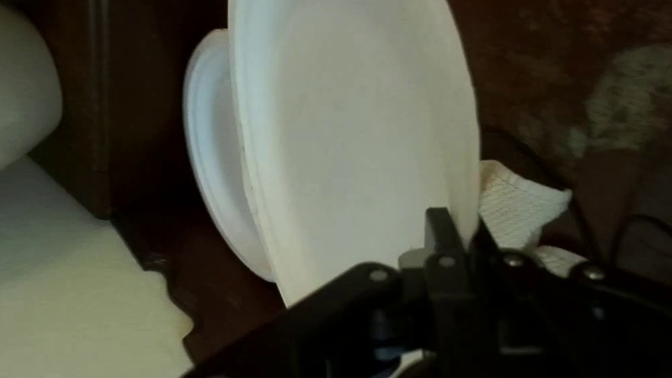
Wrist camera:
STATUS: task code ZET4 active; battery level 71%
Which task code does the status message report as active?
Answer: The active task code is ZET4.
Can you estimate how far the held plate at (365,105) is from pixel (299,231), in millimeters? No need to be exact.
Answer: 107
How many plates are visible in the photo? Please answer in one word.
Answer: Two
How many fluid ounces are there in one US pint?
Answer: 16 US fluid ounces
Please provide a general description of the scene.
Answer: White tableware stands out against a dark reddish-brown surface in a dimly lit setting. A pale, flat item with a wavy edge lies at the lower left, and a crumpled, textured white material is visible on the right.
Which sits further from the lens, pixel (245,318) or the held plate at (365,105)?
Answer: pixel (245,318)
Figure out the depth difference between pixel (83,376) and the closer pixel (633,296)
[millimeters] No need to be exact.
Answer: 353
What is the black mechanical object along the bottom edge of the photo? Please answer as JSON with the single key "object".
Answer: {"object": "gripper"}
